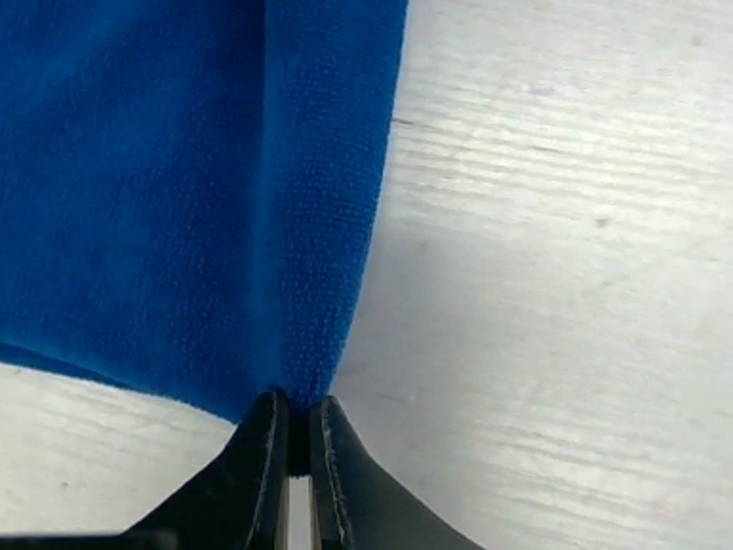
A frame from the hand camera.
[request] In this picture, how far from the camera is the point at (254, 84) in mm? Number only.
[reply] 166
[request] Is distance camera to the point at (436, 250) smaller than 200 mm?
[reply] yes
[request] Less than 280 mm from the camera: is that where the point at (579, 29) is?
[reply] yes
[request] Tell me how far into the scene the point at (433, 242) sits, measured from the camera. (Unit: mm) Number only.
[reply] 173
[request] Let me know whether the point at (170, 137) is farther from the camera than 70 mm.
[reply] yes
[request] Tell me the distance between the camera and the point at (164, 225). (Unit: mm) Number only.
[reply] 167
[request] What's the camera depth reading for the point at (77, 451) in mm? Number only.
[reply] 180
